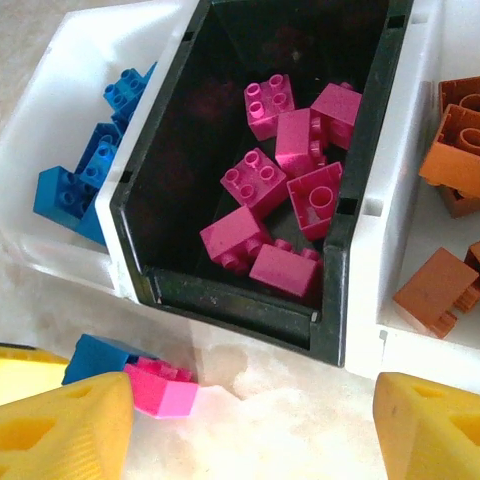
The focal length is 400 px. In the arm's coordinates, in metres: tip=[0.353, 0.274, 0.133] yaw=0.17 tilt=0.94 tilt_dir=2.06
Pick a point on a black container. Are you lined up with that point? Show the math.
Black container: at (238, 42)
Spot straight below the gripper: (347, 406)
Gap right in the image ~ -0.032 m
Gap up in the image ~ 0.204 m
Image right, in the arm's axes = (cos(yaw), sin(yaw)) = (cos(0.17), sin(0.17)) = (0.986, 0.169)
Image up, in the arm's axes = (-sin(yaw), cos(yaw)) = (-0.169, 0.986)
Move = gap right * image right + gap up * image up = -0.032 * (0.986, 0.169) + 0.204 * (-0.169, 0.986) = (-0.066, 0.196) m
New position = tip + move = (0.353, 0.274) + (-0.066, 0.196) = (0.287, 0.470) m
Distance to move = sqrt((-0.066)**2 + 0.196**2) = 0.207 m
Lined up (within 0.02 m)? 0.207 >= 0.02, so no
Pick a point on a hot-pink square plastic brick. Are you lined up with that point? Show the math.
Hot-pink square plastic brick: at (234, 239)
Spot straight below the gripper: (347, 406)
Gap right in the image ~ -0.044 m
Gap up in the image ~ 0.084 m
Image right, in the arm's axes = (cos(yaw), sin(yaw)) = (cos(0.17), sin(0.17)) = (0.986, 0.169)
Image up, in the arm's axes = (-sin(yaw), cos(yaw)) = (-0.169, 0.986)
Move = gap right * image right + gap up * image up = -0.044 * (0.986, 0.169) + 0.084 * (-0.169, 0.986) = (-0.058, 0.075) m
New position = tip + move = (0.353, 0.274) + (-0.058, 0.075) = (0.295, 0.349) m
Distance to move = sqrt((-0.058)**2 + 0.075**2) = 0.095 m
Lined up (within 0.02 m)? 0.095 >= 0.02, so no
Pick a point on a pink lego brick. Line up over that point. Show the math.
Pink lego brick: at (256, 182)
Spot straight below the gripper: (347, 406)
Gap right in the image ~ -0.036 m
Gap up in the image ~ 0.124 m
Image right, in the arm's axes = (cos(yaw), sin(yaw)) = (cos(0.17), sin(0.17)) = (0.986, 0.169)
Image up, in the arm's axes = (-sin(yaw), cos(yaw)) = (-0.169, 0.986)
Move = gap right * image right + gap up * image up = -0.036 * (0.986, 0.169) + 0.124 * (-0.169, 0.986) = (-0.056, 0.116) m
New position = tip + move = (0.353, 0.274) + (-0.056, 0.116) = (0.297, 0.390) m
Distance to move = sqrt((-0.056)**2 + 0.116**2) = 0.129 m
Lined up to begin with (within 0.02 m)? 0.129 >= 0.02, so no
